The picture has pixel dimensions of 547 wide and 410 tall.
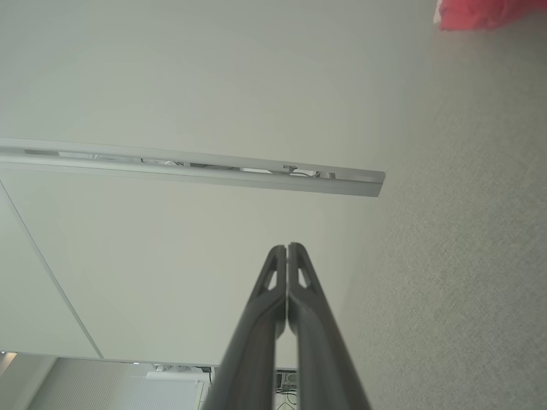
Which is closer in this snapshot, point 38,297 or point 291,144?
point 291,144

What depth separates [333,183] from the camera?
27.68 inches

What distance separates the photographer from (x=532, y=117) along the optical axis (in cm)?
15.3

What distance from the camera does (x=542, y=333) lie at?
0.128m

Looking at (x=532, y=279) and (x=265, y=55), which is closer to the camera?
(x=532, y=279)

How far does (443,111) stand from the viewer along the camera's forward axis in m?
0.252

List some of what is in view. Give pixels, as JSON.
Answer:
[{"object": "garment", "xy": [496, 13]}]

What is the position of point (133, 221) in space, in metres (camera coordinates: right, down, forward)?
(-0.380, 0.047, 0.777)

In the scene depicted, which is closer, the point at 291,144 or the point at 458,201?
the point at 458,201

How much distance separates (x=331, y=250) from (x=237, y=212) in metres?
0.291

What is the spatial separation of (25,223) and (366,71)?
0.966 m

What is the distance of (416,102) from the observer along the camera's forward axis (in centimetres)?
31.1

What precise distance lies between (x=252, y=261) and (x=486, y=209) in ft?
2.318

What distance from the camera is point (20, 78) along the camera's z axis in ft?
1.990

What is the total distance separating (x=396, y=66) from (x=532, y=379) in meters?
0.580

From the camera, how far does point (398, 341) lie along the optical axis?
10.71 inches

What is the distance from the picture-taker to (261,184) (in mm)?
706

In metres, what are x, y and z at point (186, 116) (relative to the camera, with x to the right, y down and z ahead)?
(-0.189, -0.192, 0.637)
